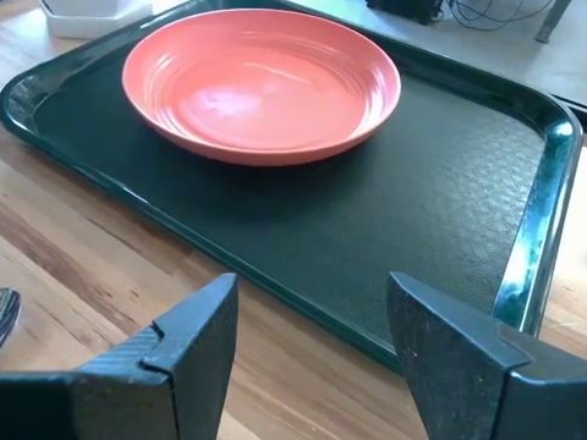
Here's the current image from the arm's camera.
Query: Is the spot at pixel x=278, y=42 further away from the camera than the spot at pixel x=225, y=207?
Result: Yes.
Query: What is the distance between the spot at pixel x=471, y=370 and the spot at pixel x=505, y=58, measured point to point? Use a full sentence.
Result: The real-world distance between the spot at pixel x=471, y=370 and the spot at pixel x=505, y=58 is approximately 281.4 cm.
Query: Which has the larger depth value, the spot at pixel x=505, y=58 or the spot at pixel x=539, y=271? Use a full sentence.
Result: Between the spot at pixel x=505, y=58 and the spot at pixel x=539, y=271, the greater distance from the camera belongs to the spot at pixel x=505, y=58.
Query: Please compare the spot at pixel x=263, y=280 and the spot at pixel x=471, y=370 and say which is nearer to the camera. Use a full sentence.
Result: When the spot at pixel x=263, y=280 and the spot at pixel x=471, y=370 are compared by distance to the camera, the closer is the spot at pixel x=471, y=370.
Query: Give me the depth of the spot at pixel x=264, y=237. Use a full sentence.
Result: The spot at pixel x=264, y=237 sits 28.3 cm from the camera.
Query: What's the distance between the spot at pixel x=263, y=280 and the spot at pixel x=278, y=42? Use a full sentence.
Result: The distance from the spot at pixel x=263, y=280 to the spot at pixel x=278, y=42 is 29.6 cm.
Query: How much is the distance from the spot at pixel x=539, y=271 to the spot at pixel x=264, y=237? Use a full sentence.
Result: The spot at pixel x=264, y=237 lies at a distance from the spot at pixel x=539, y=271 of about 18.3 cm.
